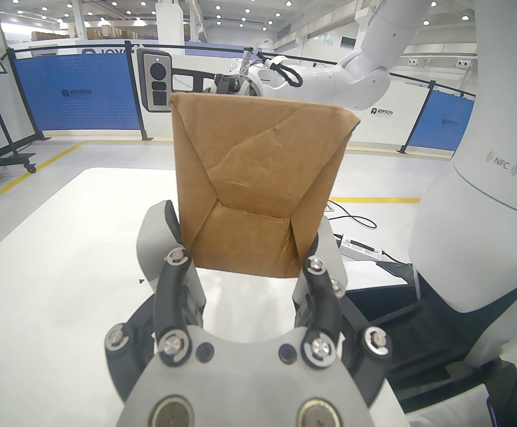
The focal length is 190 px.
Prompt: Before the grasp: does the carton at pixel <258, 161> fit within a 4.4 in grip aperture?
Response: Yep

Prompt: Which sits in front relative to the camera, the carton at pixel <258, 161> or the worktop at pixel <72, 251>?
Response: The carton

